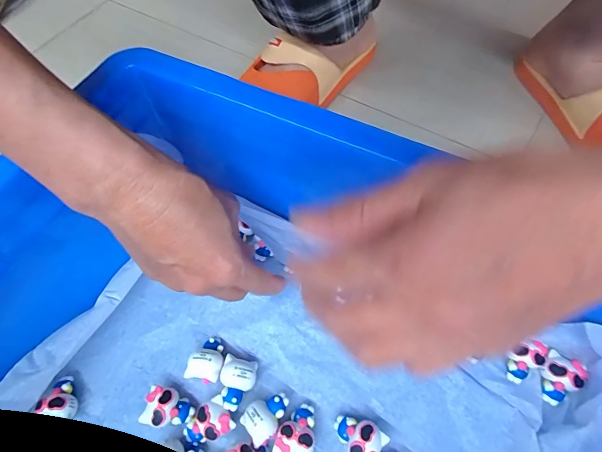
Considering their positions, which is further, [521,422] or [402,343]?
[521,422]

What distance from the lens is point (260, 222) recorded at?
0.925 ft

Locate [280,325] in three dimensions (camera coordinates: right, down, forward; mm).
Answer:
(-17, 80, 297)

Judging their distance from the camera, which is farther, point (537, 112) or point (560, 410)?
point (537, 112)

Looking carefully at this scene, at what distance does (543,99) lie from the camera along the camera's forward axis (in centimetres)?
40.1

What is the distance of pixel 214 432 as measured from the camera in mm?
250

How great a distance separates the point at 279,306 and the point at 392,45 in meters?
0.402

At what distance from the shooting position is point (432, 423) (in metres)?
0.260

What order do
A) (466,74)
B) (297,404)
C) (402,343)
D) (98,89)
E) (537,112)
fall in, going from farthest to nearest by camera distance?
(466,74)
(537,112)
(297,404)
(98,89)
(402,343)

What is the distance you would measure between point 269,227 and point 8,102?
0.169 m

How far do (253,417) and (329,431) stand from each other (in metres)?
0.057

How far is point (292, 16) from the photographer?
0.282 meters

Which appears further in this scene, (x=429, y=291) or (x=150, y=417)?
(x=150, y=417)

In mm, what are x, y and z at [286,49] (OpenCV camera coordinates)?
(-15, -181, 377)

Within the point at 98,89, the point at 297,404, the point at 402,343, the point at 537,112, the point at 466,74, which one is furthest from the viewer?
the point at 466,74

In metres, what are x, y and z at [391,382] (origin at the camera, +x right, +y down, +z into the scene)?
(0.069, 0.119, 0.277)

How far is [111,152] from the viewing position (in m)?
0.175

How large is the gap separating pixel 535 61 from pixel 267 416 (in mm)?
439

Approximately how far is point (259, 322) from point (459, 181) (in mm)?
217

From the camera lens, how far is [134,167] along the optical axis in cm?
18.0

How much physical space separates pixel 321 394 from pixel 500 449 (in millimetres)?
126

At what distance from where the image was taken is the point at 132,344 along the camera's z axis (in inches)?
11.65

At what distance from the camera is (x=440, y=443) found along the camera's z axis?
256 mm
